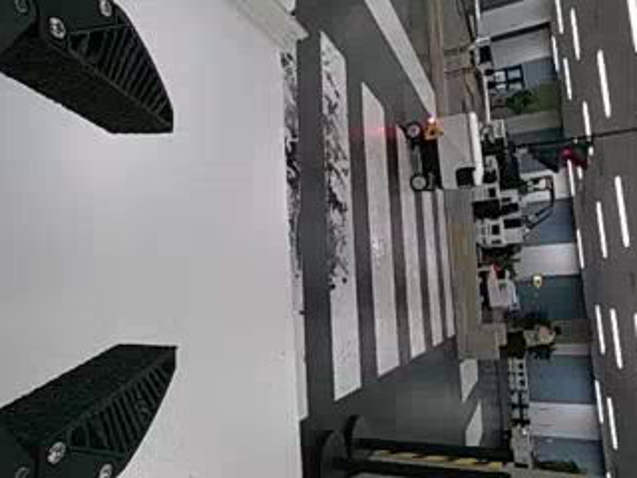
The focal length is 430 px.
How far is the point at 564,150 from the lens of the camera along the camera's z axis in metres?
5.753

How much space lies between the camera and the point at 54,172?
316 mm

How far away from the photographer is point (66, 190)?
32.3 cm

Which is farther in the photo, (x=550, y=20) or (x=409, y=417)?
(x=550, y=20)

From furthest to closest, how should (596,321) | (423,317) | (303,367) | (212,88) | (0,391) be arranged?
1. (596,321)
2. (423,317)
3. (303,367)
4. (212,88)
5. (0,391)

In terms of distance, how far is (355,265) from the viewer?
2884mm

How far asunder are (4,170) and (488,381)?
33.314ft

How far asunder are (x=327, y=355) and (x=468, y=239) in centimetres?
607.5

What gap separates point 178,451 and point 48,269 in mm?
199

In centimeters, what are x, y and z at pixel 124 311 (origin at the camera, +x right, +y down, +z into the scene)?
(-15.8, 5.9, 35.6)

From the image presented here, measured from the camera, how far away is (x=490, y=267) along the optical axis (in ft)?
28.439

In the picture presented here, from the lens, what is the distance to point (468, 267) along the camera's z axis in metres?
7.439

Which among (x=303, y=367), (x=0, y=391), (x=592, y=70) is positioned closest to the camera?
(x=0, y=391)

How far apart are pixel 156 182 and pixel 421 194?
4.753 meters

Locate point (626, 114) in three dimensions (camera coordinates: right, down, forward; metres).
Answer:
(4.725, -1.912, 6.438)

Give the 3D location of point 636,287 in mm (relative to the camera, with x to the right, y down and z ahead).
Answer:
(5345, 825, 7065)

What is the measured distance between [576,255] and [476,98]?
21.972ft

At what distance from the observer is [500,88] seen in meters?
13.918

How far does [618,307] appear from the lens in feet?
27.948

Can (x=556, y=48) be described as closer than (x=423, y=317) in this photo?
No

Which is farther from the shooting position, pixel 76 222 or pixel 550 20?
pixel 550 20

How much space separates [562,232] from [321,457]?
44.032 feet

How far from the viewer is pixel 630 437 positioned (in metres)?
8.290
